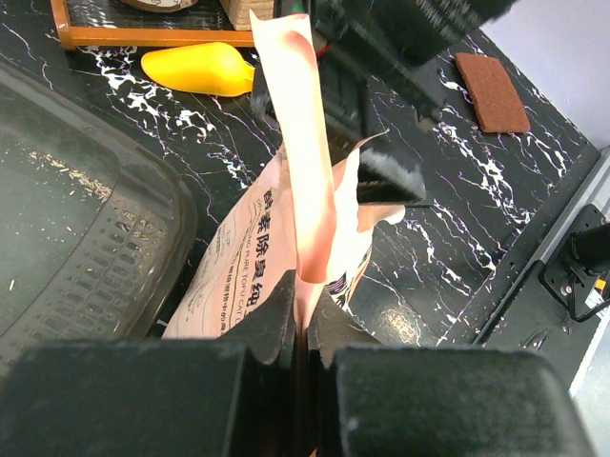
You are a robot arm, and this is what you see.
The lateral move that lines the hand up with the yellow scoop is 0.13 meters to the left.
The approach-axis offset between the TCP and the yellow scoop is 0.33 meters.
